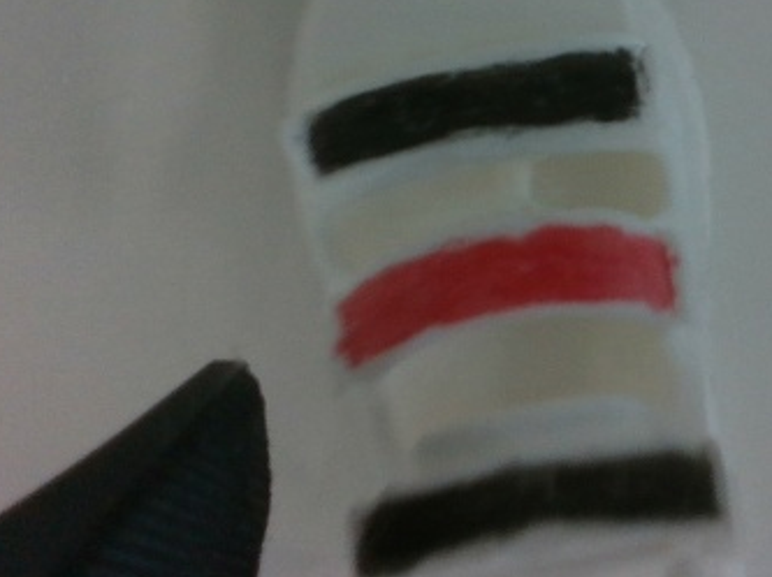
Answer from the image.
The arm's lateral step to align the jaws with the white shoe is 0.9 cm to the left.
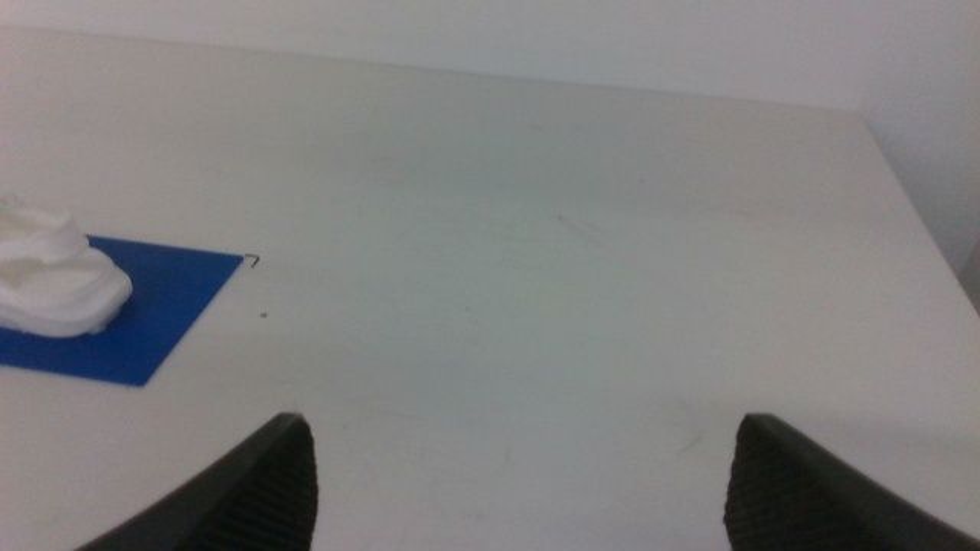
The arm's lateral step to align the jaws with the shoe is 20.6 cm to the left.
